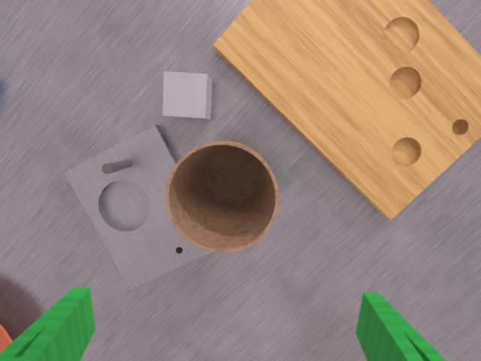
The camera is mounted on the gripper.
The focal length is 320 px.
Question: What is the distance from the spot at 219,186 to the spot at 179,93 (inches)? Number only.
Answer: 3

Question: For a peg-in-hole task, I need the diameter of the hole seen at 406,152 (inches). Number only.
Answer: 1

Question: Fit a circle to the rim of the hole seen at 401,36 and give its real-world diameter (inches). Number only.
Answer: 1

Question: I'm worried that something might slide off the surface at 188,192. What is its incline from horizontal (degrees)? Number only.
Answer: 85

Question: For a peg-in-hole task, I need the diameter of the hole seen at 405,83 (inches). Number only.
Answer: 1

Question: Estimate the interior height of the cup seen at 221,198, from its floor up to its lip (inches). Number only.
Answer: 3

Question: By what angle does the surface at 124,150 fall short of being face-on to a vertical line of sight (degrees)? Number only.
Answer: 0

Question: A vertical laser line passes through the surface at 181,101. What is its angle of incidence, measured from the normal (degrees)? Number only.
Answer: 0

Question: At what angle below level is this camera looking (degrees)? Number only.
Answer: 81

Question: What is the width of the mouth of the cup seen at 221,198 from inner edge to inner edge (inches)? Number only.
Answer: 2

